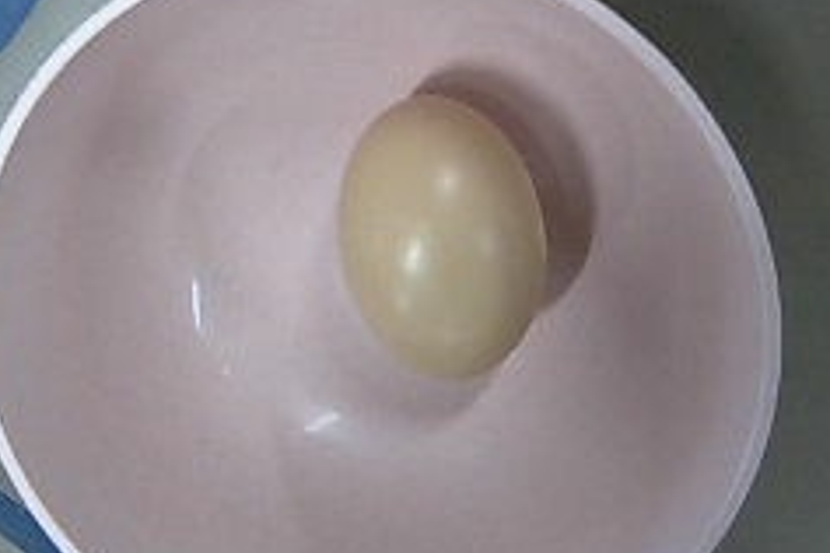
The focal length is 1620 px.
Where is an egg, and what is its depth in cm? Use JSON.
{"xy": [443, 246], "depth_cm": 32.1}
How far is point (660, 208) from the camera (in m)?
0.320
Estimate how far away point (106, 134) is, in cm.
32.2
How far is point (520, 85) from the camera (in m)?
0.335
